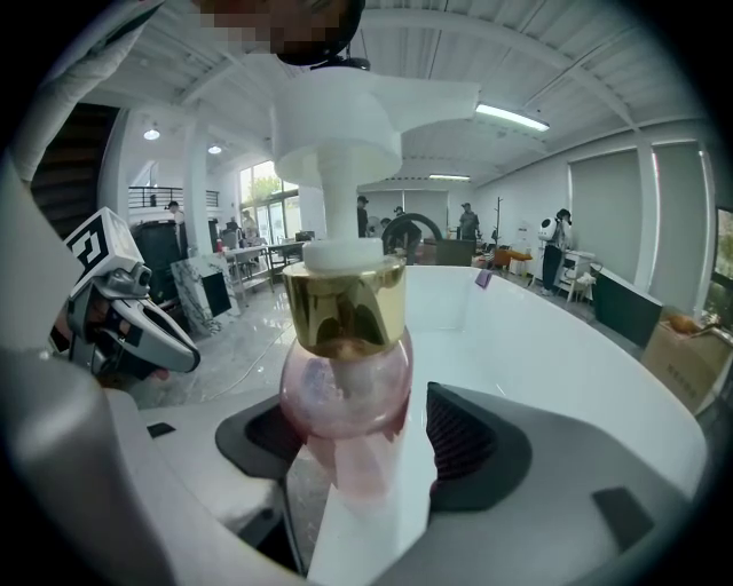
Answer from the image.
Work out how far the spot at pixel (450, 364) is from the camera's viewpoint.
2.9 ft
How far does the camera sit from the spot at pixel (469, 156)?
10.6 ft
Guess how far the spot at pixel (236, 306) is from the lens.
5.7 ft
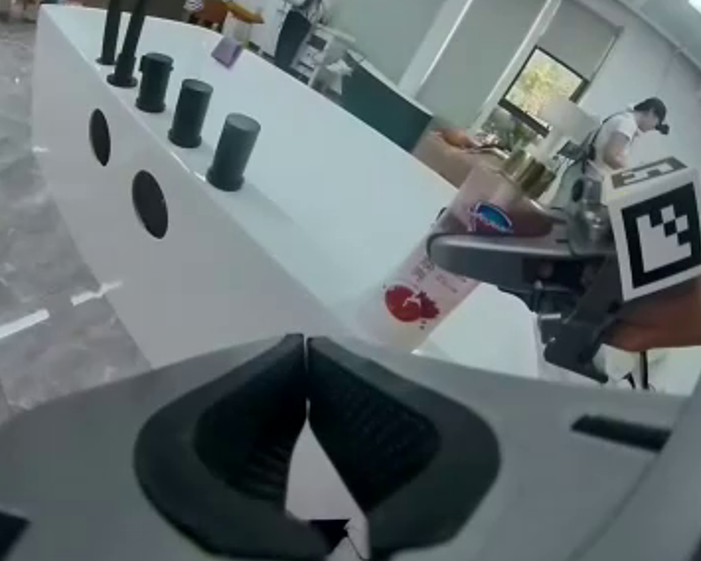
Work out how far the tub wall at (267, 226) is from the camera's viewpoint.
1.1 ft
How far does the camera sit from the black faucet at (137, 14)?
0.9 ft
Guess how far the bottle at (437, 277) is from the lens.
0.8 ft
